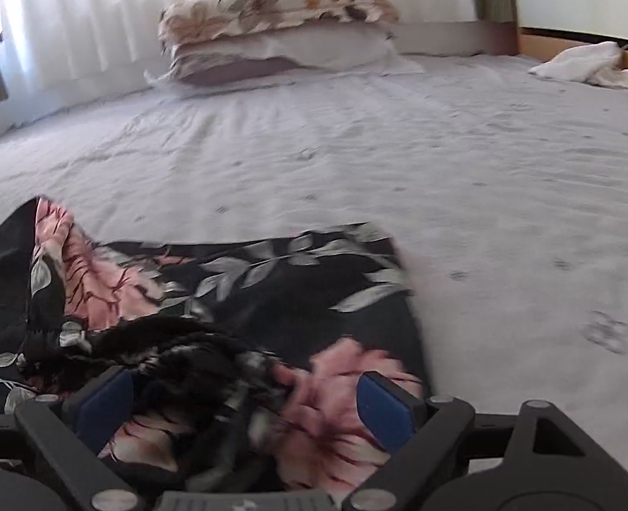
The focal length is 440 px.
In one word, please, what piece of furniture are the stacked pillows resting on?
Bed

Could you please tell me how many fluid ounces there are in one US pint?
There are 16 US fluid ounces in one US pint.

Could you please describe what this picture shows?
A gripper is positioned over a black fabric item with pink flowers and grey leaves, lying on a bed with a pale patterned sheet and pillows at the far end.

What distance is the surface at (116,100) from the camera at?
1521 mm, roughly.

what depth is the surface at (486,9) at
I'd estimate 1548 mm.

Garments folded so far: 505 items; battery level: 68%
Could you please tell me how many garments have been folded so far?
505 items

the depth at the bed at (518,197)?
About 381 mm.

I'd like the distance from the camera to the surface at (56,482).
Looks like 56 mm.

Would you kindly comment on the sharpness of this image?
Somewhat soft and slightly blurry

